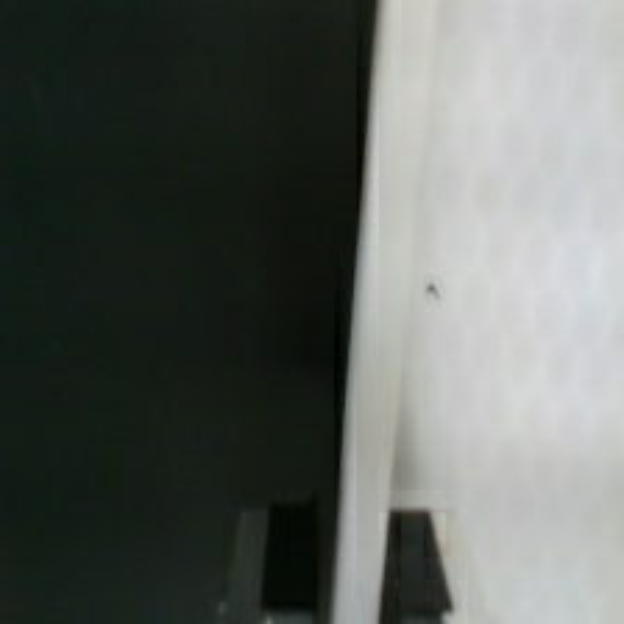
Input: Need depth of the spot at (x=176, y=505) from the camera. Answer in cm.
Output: The estimated depth of the spot at (x=176, y=505) from the camera is 10.7 cm.
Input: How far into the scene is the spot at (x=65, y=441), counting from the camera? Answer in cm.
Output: Along the camera's viewing axis, the spot at (x=65, y=441) is 10.8 cm out.
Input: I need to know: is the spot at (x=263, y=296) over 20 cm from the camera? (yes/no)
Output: No.
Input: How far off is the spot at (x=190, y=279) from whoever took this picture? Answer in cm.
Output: As far as I can tell, the spot at (x=190, y=279) is 9.8 cm from the camera.
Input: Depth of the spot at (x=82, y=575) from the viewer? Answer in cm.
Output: The camera sees the spot at (x=82, y=575) at a depth of 11.3 cm.
